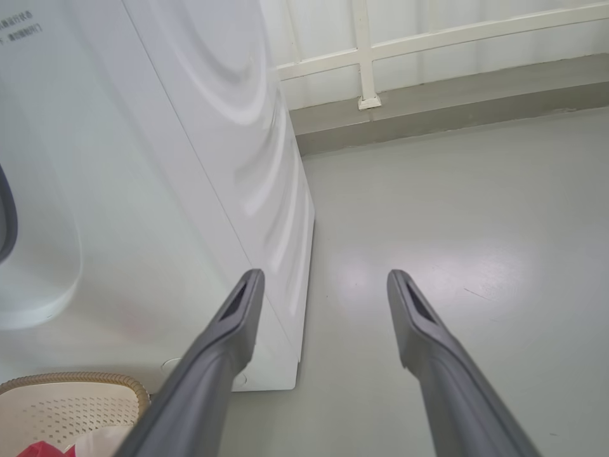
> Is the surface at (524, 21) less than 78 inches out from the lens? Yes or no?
Yes
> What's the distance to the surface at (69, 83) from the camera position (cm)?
19.3 centimeters
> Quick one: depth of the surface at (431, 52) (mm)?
1146 millimeters
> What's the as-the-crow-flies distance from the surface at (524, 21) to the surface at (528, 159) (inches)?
19.6 inches
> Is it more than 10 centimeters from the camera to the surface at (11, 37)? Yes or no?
Yes
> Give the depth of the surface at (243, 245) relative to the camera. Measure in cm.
34.6 centimeters
